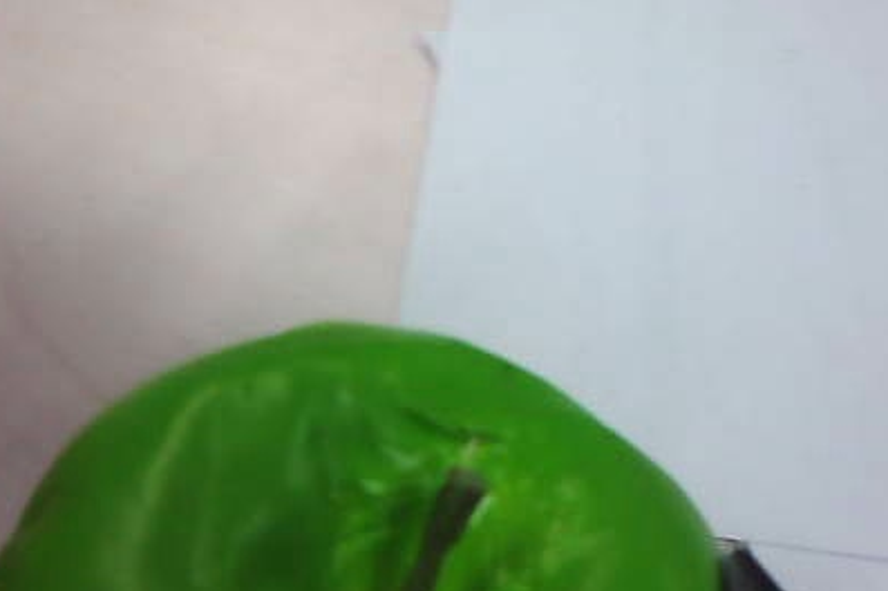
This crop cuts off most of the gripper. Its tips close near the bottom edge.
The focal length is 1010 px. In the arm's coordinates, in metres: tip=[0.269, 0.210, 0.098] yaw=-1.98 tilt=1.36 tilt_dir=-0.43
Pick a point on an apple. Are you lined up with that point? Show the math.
Apple: pixel (334, 516)
Spot straight below the gripper: (354, 567)
Error right in the picture ≈ -0.002 m
Error up in the picture ≈ 0.001 m
Picture right, in the arm's axes = (cos(yaw), sin(yaw)) = (cos(-1.98), sin(-1.98)) = (-0.398, -0.917)
Picture up, in the arm's axes = (-sin(yaw), cos(yaw)) = (0.917, -0.398)
Move = error right × picture right + error up × picture up = -0.002 × (-0.398, -0.917) + 0.001 × (0.917, -0.398) = (0.002, 0.001) m
New position = tip + move = (0.269, 0.210) + (0.002, 0.001) = (0.271, 0.211) m
Distance to move = √(0.002² + 0.001²) = 0.002 m
Lined up (within 0.02 m)? 0.002 < 0.02, so yes
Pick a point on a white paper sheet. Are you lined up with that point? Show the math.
White paper sheet: pixel (786, 164)
Spot straight below the gripper: (354, 567)
Error right in the picture ≈ 0.091 m
Error up in the picture ≈ 0.133 m
Picture right, in the arm's axes = (cos(yaw), sin(yaw)) = (cos(-1.98), sin(-1.98)) = (-0.398, -0.917)
Picture up, in the arm's axes = (-sin(yaw), cos(yaw)) = (0.917, -0.398)
Move = error right × picture right + error up × picture up = 0.091 × (-0.398, -0.917) + 0.133 × (0.917, -0.398) = (0.086, -0.136) m
New position = tip + move = (0.269, 0.210) + (0.086, -0.136) = (0.355, 0.074) m
Distance to move = √(0.086² + (-0.136)²) = 0.161 m
Lined up (within 0.02 m)? 0.161 ≥ 0.02, so no
